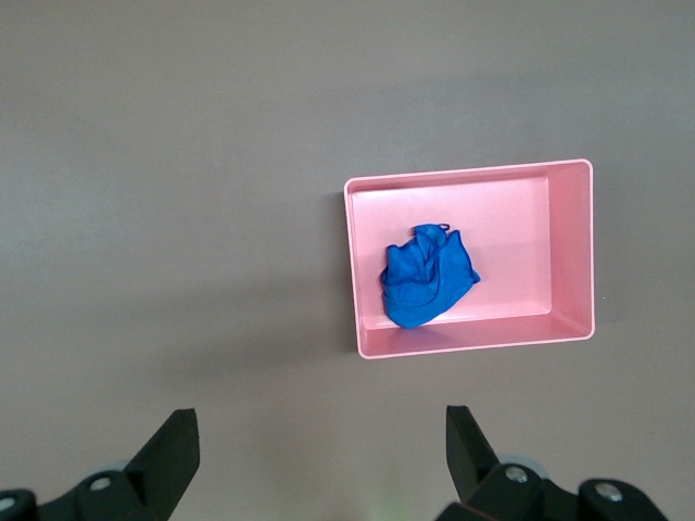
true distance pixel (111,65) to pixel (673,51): 820 mm
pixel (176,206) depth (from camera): 636 mm
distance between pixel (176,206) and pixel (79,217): 151 mm
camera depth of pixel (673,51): 606 mm
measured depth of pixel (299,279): 652 mm
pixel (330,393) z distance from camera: 677 mm
